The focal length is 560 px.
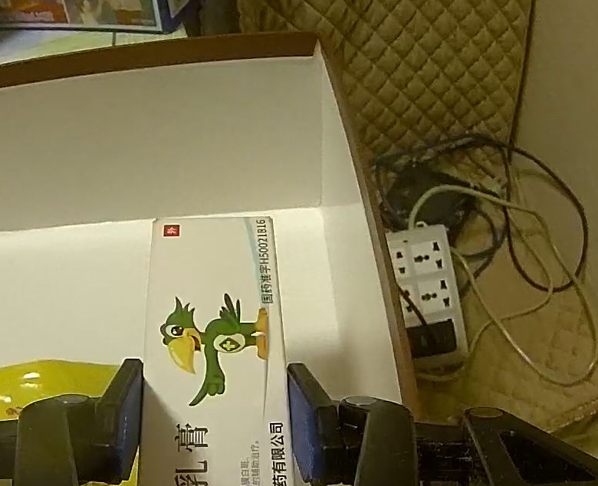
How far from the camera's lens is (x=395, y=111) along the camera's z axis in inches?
29.10

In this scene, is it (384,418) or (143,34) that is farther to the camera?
(143,34)

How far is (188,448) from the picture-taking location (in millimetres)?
123

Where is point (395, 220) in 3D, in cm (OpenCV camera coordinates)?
(12.7, -2.9, 74.6)

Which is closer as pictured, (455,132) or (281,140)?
(281,140)

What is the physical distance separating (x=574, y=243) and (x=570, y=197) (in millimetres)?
63

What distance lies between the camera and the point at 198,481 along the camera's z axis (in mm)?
119

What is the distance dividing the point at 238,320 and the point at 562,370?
0.60 meters

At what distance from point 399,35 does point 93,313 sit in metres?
0.53

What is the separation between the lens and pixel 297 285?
12.11 inches

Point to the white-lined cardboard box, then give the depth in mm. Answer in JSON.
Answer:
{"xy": [62, 136], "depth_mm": 281}

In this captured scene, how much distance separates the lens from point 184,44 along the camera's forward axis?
255mm

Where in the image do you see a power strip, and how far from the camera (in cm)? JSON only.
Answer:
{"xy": [428, 290], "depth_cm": 60.9}

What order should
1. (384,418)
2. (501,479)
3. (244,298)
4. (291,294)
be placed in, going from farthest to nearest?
(291,294)
(244,298)
(384,418)
(501,479)

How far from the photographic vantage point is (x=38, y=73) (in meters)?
0.25

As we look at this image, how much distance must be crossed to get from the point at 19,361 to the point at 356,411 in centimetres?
23.8

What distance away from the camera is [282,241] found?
0.33 metres

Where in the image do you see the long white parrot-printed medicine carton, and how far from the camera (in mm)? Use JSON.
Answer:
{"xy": [216, 360], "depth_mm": 135}

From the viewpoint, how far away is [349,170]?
0.22 m

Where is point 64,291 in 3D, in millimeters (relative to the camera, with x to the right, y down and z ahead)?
(-132, 28, 305)
